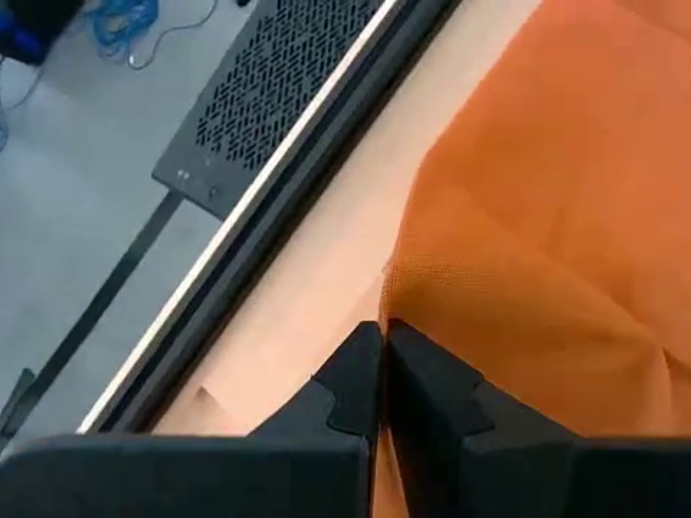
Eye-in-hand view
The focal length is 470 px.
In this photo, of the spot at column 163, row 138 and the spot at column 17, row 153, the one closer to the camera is the spot at column 163, row 138.
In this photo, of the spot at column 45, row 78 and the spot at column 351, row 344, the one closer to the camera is the spot at column 351, row 344.
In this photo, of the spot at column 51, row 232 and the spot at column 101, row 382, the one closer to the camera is the spot at column 101, row 382.
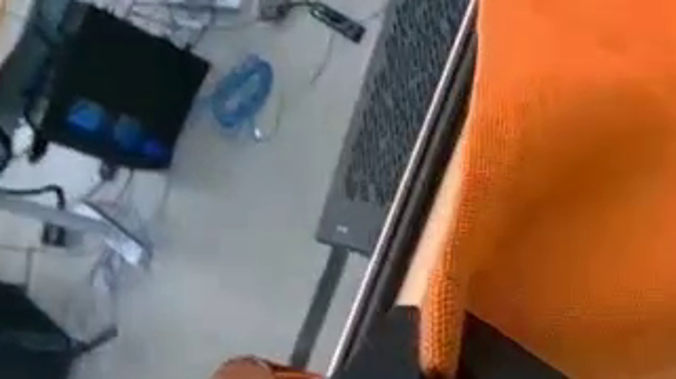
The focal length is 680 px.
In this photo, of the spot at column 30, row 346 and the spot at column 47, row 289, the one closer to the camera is the spot at column 30, row 346.
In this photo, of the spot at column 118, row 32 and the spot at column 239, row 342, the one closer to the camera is the spot at column 239, row 342.
